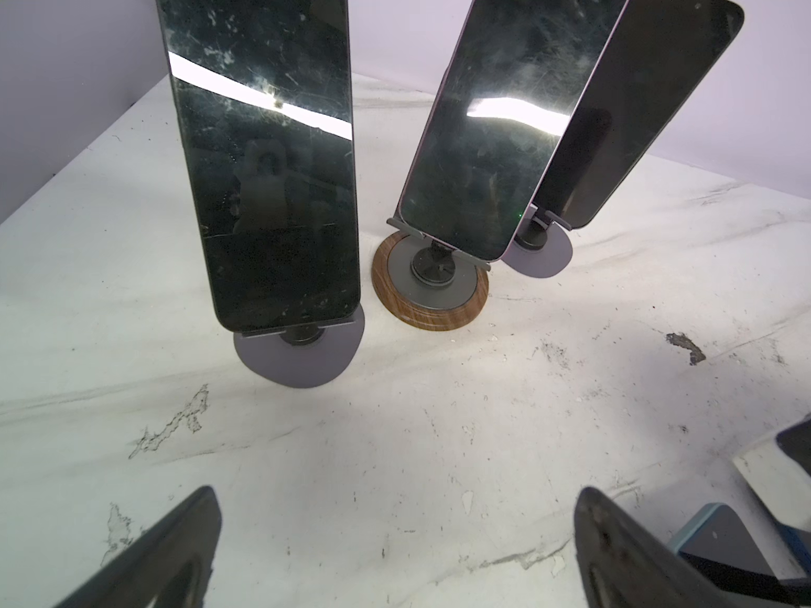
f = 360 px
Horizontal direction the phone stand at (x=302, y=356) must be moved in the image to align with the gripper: right.
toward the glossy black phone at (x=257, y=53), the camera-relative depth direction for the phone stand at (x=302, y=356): closer
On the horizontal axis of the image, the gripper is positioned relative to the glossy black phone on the right.
